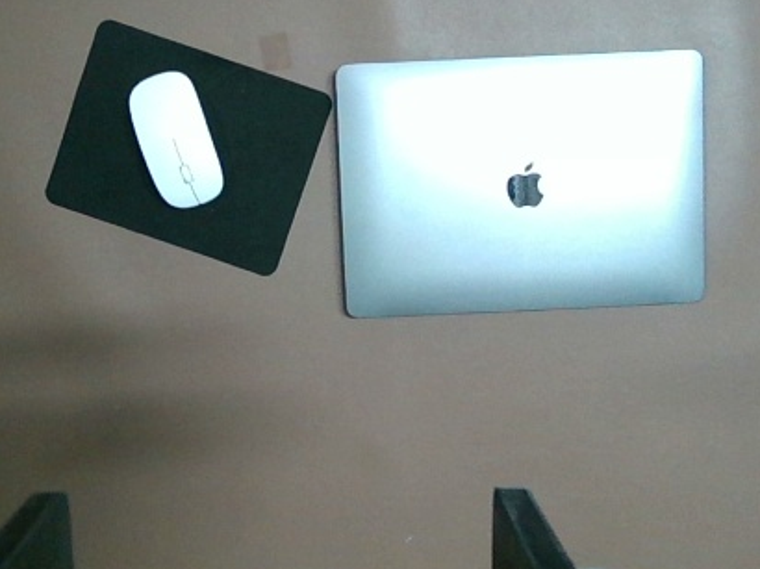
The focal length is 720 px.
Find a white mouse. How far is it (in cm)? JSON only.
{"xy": [169, 125], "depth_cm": 58.5}
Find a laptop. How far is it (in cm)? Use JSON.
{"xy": [523, 180], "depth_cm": 59.7}
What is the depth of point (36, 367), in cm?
62.5
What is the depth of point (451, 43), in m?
0.597
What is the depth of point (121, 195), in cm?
61.2
